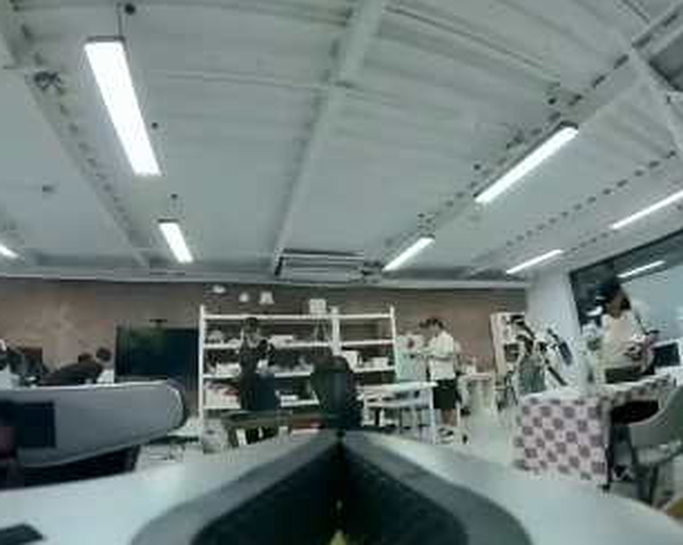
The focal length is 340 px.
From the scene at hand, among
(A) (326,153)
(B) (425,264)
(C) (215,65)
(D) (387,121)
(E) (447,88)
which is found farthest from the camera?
(B) (425,264)

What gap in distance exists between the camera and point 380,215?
4.320m

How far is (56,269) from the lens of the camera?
4372 millimetres

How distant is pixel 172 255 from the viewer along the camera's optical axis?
4.873m

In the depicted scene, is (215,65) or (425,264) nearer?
(215,65)

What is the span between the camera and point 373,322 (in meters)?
5.565

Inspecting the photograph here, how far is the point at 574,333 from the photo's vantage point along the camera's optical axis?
4561mm

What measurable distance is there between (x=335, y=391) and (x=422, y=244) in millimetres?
2217

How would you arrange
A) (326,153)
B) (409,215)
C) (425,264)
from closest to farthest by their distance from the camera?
(326,153), (409,215), (425,264)

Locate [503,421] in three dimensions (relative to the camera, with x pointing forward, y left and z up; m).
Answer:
(4.804, -2.588, -2.395)

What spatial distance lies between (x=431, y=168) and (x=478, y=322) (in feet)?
11.373

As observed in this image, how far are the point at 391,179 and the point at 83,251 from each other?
4697 millimetres

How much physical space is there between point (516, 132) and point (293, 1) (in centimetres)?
193.7

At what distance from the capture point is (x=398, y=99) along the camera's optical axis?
93.52 inches

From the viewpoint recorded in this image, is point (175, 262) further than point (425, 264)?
No

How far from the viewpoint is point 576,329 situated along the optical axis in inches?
179.42

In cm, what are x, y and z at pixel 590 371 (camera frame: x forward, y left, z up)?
(152.3, -134.3, -54.4)

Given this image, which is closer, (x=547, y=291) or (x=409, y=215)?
(x=409, y=215)

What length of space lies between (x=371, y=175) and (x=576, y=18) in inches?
90.17

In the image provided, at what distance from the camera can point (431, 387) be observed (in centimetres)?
422.8

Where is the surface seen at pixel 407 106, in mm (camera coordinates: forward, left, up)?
(2429, -515, 1305)

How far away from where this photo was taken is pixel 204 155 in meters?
2.834

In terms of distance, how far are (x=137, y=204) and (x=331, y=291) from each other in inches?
124.21
